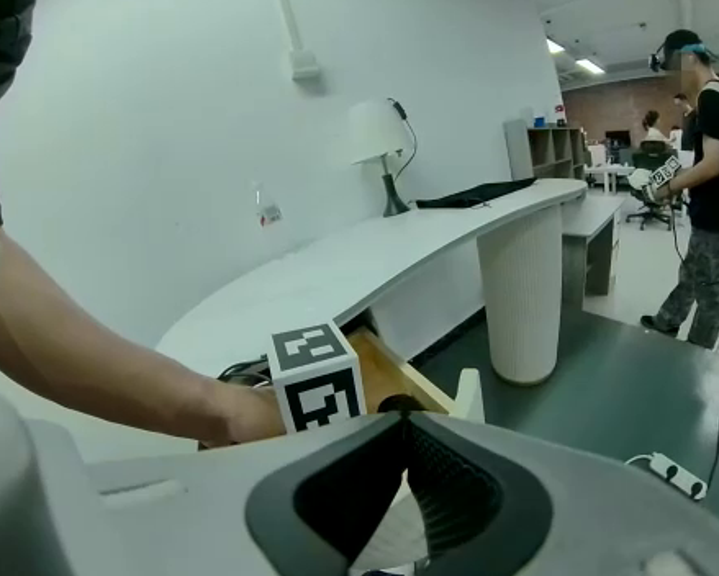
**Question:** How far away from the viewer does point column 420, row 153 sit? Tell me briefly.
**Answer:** Looks like 0.888m.

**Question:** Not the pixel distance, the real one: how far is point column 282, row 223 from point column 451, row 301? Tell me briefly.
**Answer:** approx 0.820m

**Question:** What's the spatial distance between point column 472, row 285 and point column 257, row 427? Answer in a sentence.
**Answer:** I'd say 1.204m.

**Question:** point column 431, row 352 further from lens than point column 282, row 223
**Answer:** yes

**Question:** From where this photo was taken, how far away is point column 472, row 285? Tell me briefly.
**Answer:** Maybe 1.179m.

